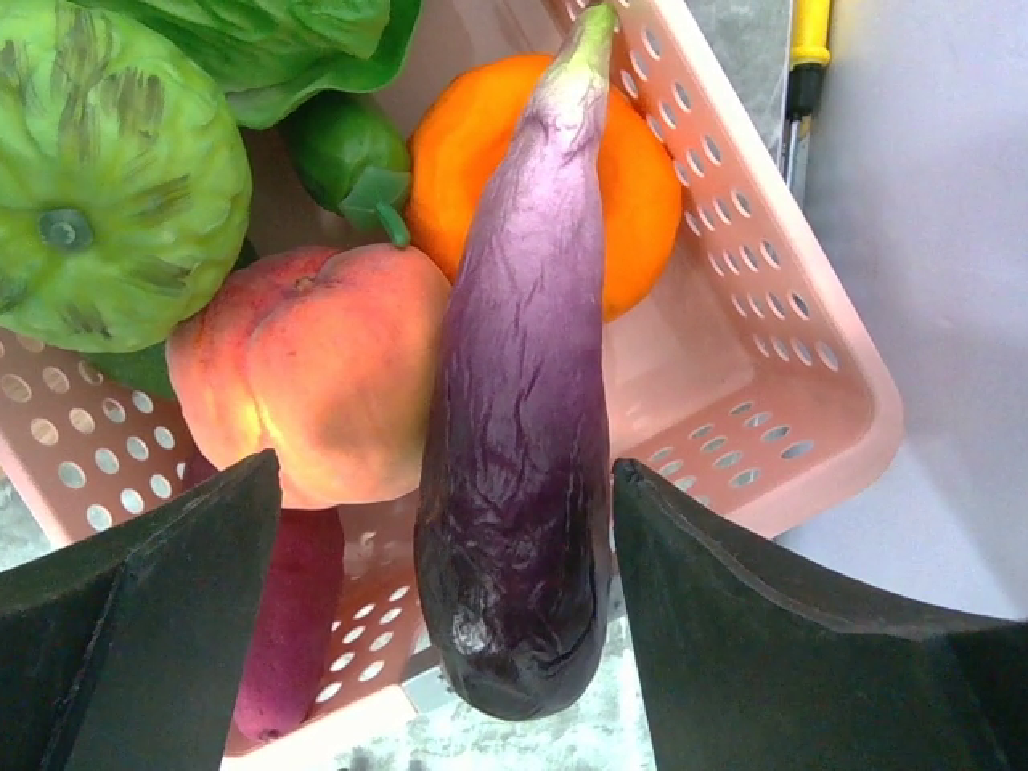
Input: Sweeping your eyes across this photo in one direction, from which side, left or right, should you start so that the fake food at (314, 370) is seen before the purple eggplant at (522, 402)?
Output: Left.
Input: Seen from the camera, does reaching the purple eggplant at (522, 402) from its right put the hand between the fake food at (314, 370) and the purple eggplant at (522, 402)?
Output: No.
